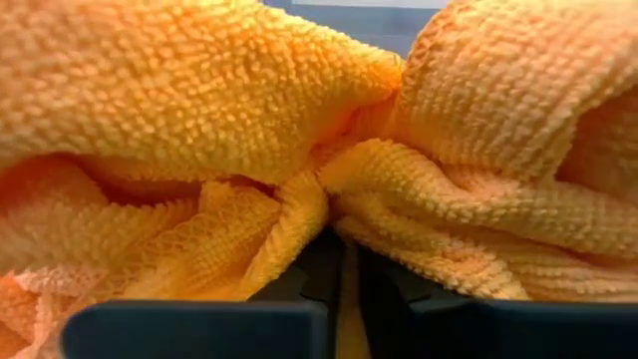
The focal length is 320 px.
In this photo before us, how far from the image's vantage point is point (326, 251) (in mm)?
80

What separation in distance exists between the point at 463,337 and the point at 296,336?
0.022m

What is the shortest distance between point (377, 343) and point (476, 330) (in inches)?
1.74

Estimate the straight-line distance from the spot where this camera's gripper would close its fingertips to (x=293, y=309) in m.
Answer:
0.076

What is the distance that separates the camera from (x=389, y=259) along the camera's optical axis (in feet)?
0.246

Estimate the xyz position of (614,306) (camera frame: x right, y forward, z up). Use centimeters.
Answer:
(3.3, 3.6, -1.4)

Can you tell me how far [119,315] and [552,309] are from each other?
0.047 meters

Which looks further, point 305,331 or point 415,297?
point 415,297

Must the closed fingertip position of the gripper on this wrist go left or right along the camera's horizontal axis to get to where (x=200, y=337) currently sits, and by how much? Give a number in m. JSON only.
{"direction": "left", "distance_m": 0.023}

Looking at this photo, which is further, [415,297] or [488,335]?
[415,297]

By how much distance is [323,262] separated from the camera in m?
0.073

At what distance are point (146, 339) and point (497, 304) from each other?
0.039 m

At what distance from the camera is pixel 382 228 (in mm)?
75

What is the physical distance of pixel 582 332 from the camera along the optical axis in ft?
0.118

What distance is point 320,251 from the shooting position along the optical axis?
0.080m

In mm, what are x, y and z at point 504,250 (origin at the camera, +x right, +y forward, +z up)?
(39, 68, -14)

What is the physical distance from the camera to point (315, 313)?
3.4cm

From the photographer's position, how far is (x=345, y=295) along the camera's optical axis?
0.293 feet

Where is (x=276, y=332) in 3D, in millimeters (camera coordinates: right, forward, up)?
(-5, 35, -16)

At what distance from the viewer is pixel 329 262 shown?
0.074m

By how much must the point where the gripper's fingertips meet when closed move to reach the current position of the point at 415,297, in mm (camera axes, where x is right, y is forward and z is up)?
(7, -50, -2)
